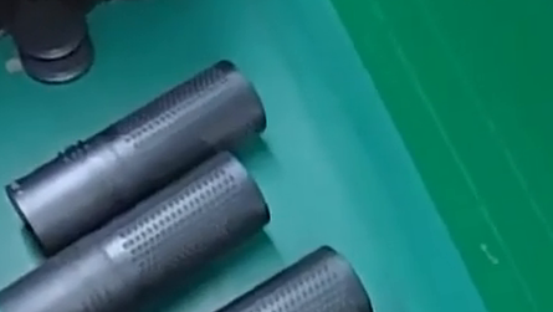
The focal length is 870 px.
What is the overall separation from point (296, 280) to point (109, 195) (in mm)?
128

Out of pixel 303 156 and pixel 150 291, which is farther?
pixel 303 156

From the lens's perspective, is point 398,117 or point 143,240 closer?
point 143,240

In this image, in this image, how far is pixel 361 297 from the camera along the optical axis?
50.9 cm

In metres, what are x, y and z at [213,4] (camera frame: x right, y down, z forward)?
(-0.048, -0.113, 0.659)

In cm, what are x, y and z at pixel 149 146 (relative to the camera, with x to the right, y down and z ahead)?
(-7.8, -0.6, 53.9)

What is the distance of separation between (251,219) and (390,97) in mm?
174

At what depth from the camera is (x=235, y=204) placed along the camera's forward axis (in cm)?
52.5

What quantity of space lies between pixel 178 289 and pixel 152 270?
0.091ft

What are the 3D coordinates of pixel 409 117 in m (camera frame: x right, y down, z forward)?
(0.098, -0.028, 0.646)

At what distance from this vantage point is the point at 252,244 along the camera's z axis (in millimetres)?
558

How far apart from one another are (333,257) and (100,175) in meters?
0.151

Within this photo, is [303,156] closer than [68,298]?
No

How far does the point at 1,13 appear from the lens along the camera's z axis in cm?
63.7

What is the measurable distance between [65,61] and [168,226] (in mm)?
177

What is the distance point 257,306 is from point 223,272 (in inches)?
2.95

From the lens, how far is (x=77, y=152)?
1.744 feet

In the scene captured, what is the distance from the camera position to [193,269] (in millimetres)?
530

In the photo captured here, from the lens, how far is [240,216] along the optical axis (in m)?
0.532

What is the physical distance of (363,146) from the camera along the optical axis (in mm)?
622

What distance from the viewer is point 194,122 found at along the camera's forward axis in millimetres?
550
